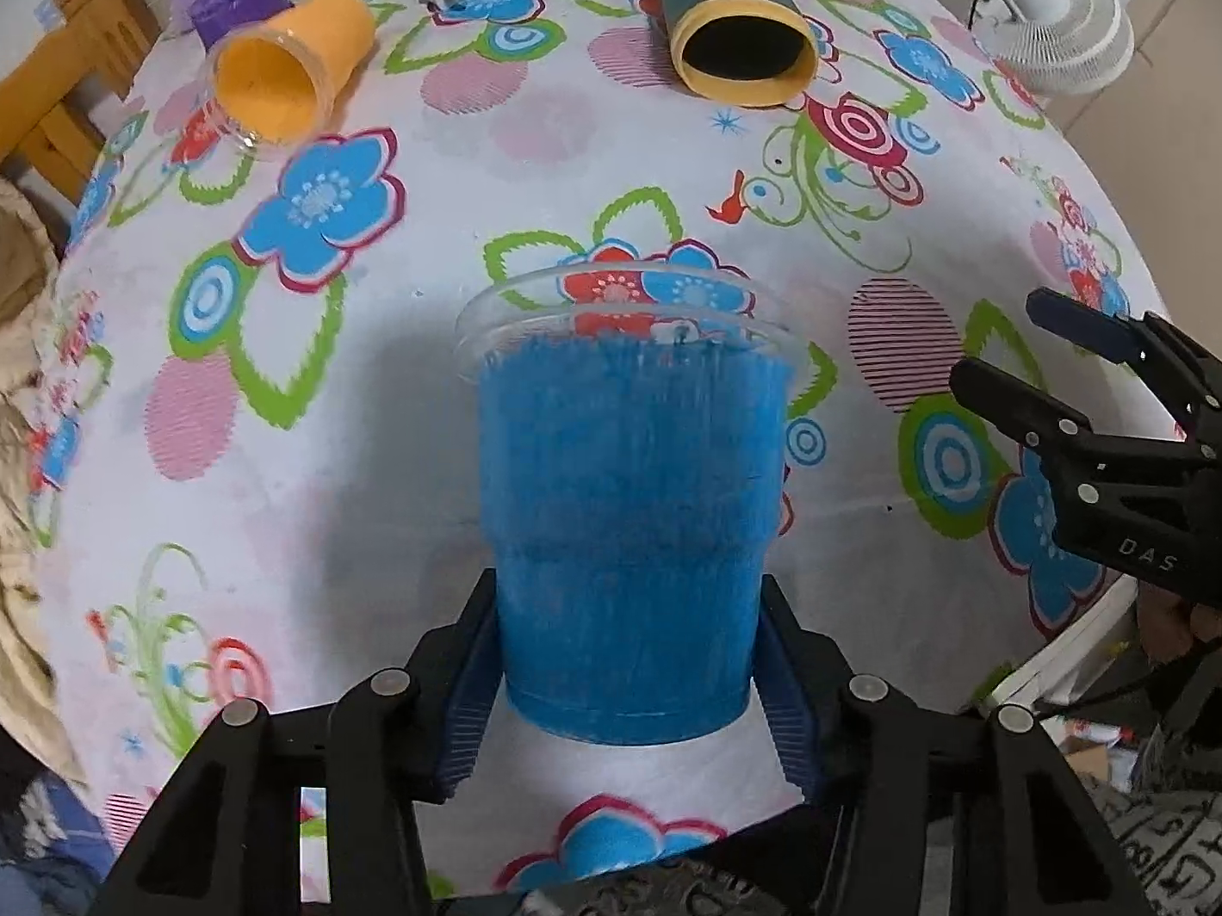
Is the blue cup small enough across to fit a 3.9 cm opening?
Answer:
nope
